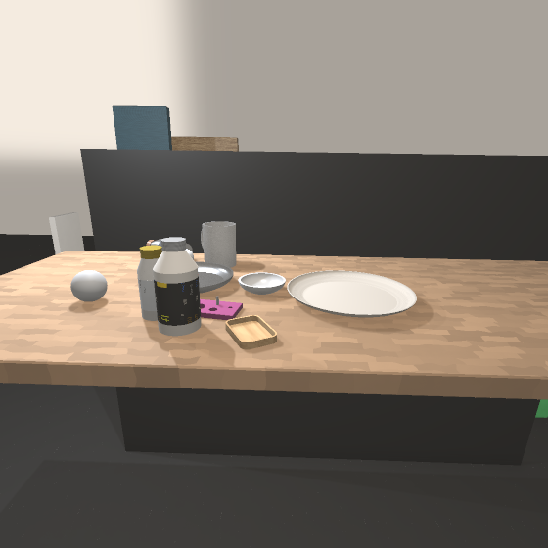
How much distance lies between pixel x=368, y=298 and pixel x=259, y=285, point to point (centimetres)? 20 cm
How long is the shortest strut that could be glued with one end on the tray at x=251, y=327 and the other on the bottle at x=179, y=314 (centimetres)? 4 cm
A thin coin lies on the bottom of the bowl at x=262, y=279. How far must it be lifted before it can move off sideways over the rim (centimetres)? 2 cm
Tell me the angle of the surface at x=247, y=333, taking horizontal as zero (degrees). 0°
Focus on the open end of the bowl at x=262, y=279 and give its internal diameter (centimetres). 8 cm
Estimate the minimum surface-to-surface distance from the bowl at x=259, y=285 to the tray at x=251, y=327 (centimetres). 9 cm
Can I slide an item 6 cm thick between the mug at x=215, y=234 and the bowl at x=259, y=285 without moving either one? yes
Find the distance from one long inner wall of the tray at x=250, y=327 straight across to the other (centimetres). 5 cm
